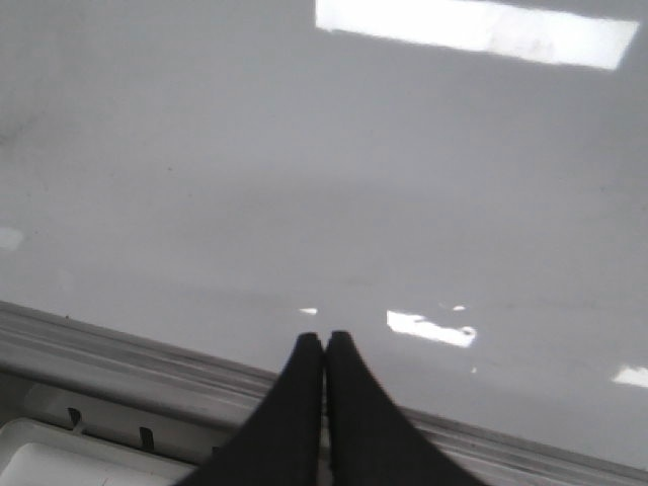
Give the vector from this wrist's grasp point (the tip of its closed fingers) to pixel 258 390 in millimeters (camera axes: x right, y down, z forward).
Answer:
(-23, 19, 44)

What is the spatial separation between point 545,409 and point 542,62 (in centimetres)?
11.4

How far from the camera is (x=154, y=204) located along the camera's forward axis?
17.9 centimetres

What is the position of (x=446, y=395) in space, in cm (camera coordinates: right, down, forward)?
(3.9, 5.4, 16.4)

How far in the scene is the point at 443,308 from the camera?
0.170 metres

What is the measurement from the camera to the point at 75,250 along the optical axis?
17.8 cm

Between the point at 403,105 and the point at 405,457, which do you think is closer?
the point at 405,457

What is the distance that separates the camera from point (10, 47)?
17.6 centimetres

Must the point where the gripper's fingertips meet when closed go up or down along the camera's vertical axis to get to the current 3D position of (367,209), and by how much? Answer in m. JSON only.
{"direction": "up", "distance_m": 0.040}

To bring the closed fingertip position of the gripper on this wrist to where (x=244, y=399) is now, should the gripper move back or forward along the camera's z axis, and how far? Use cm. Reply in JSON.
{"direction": "forward", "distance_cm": 4.3}

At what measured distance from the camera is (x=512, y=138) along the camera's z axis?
0.169 metres

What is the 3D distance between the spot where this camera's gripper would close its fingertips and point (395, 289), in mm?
60

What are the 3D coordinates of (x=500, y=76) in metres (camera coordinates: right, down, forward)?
(0.058, -0.052, 0.167)

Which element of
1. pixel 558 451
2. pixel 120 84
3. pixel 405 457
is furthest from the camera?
pixel 120 84

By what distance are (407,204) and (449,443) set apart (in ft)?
0.256

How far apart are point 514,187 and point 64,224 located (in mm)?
159

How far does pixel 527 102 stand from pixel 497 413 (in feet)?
0.338

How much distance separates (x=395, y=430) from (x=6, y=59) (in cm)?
18.4

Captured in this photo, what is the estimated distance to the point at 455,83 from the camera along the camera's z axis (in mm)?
169

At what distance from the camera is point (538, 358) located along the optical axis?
0.166 meters

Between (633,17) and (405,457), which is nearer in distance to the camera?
(405,457)

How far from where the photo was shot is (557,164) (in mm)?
168

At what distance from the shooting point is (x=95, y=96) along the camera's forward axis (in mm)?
178

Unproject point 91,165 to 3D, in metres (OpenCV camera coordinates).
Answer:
(-0.085, -0.024, 0.181)

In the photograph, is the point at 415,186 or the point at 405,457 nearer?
the point at 405,457

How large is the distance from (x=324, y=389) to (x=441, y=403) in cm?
8.6

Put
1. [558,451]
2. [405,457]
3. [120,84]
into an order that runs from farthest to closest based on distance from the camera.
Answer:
[120,84], [558,451], [405,457]
